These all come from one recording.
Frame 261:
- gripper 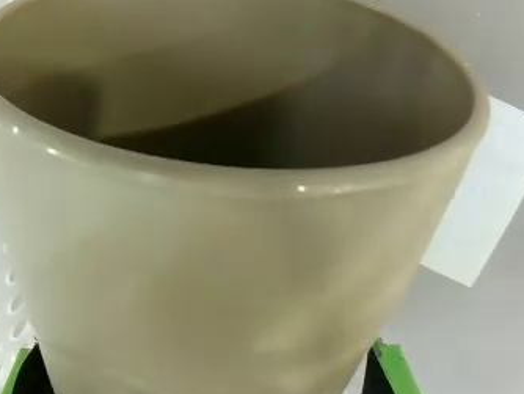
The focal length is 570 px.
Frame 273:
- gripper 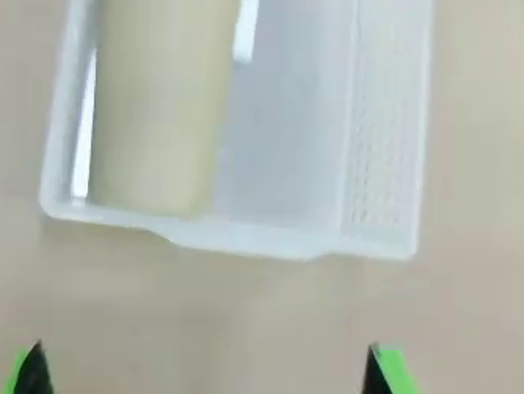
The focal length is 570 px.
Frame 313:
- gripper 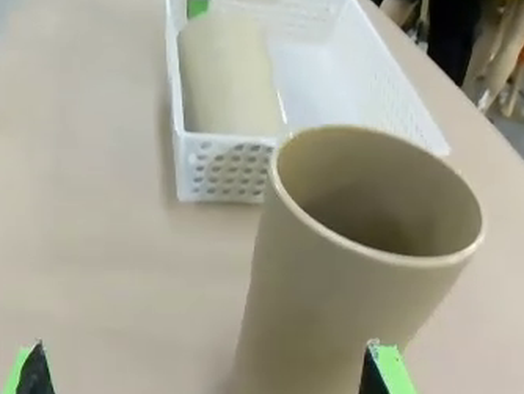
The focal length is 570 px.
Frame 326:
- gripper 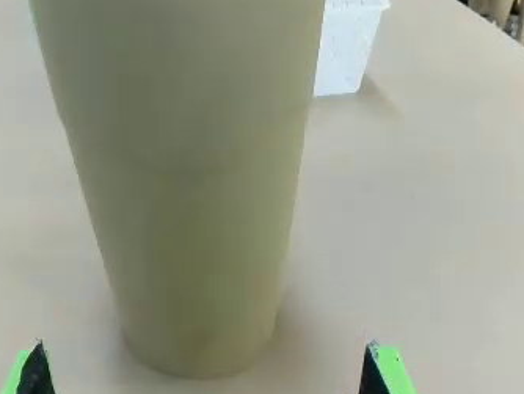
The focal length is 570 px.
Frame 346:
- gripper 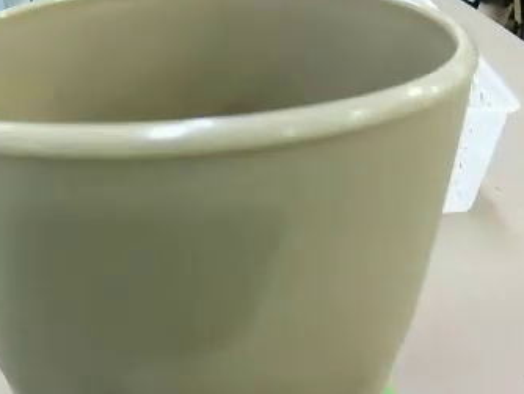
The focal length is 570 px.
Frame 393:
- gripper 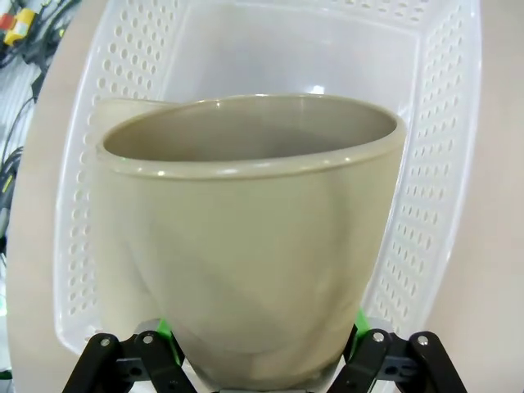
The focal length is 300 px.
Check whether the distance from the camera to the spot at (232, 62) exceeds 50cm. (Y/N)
N
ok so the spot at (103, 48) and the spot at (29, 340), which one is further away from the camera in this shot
spot at (29, 340)
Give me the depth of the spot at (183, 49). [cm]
22.3
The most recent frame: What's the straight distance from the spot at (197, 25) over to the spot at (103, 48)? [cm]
10.0
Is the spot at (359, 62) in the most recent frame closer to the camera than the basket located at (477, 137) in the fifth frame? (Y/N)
Y
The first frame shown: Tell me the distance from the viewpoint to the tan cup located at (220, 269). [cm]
6.2
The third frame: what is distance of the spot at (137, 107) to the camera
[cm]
52.7
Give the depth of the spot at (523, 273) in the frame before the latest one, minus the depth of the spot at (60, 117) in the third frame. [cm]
-21.9
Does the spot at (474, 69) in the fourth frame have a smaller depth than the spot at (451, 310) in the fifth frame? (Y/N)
N
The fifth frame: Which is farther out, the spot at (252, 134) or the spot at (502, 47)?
spot at (502, 47)
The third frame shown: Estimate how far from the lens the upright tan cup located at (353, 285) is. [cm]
18.7
